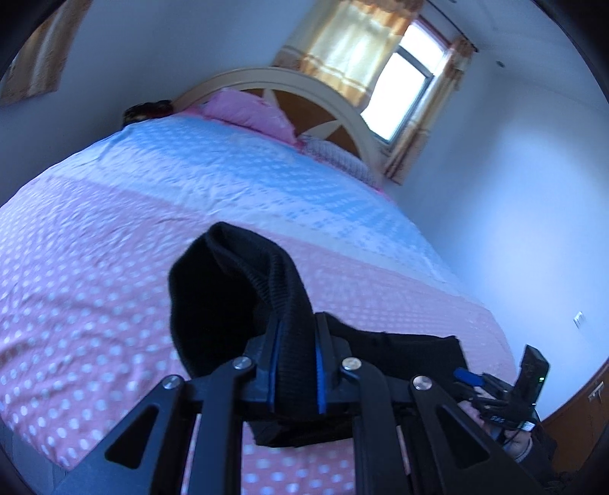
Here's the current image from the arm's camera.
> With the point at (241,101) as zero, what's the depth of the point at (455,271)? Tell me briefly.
Roughly 0.60 m.
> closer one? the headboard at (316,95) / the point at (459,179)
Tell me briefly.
The headboard at (316,95) is the nearer one.
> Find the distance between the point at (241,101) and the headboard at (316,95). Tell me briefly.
~0.68 m
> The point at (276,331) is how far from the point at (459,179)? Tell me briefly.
Somewhere around 2.59 m.
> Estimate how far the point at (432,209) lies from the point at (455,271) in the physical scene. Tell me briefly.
Somewhere around 0.75 m.
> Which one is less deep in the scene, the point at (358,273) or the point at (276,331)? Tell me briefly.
The point at (276,331) is the nearer one.
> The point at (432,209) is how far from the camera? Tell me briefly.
Approximately 2.14 m.
